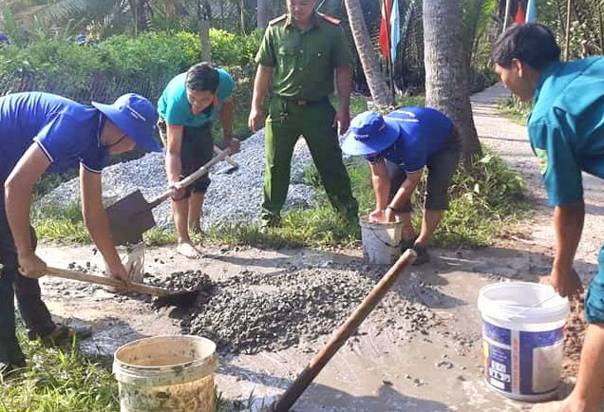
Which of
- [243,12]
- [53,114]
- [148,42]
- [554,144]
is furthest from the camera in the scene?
[243,12]

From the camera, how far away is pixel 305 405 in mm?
3316

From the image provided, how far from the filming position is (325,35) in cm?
548

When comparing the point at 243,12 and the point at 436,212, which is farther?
the point at 243,12

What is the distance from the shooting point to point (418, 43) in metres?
20.5

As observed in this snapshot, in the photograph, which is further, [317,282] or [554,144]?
[317,282]

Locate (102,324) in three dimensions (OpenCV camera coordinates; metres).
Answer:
(-1.27, 0.75, 4.29)

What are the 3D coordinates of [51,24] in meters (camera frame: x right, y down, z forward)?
(-9.01, -6.55, 23.82)

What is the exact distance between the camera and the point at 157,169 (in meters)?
8.65

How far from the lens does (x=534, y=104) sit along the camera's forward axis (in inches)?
112

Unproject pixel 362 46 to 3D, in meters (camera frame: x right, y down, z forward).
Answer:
(0.80, -2.12, 9.01)

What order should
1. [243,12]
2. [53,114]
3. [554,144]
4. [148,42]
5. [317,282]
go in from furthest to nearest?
[243,12] > [148,42] > [317,282] > [53,114] > [554,144]

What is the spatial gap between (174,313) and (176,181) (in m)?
1.22

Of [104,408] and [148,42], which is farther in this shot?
[148,42]

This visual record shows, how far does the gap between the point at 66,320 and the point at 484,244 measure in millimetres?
3201

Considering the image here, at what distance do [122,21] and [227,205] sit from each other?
19.4 metres

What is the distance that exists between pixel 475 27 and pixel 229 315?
52.6 feet

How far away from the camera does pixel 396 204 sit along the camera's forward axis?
4.83m

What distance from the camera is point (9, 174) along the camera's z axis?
11.0 ft

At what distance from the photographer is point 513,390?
3252 millimetres

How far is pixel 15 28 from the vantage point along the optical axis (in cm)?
1668

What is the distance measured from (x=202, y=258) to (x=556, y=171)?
11.1 feet

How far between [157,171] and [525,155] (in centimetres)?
475
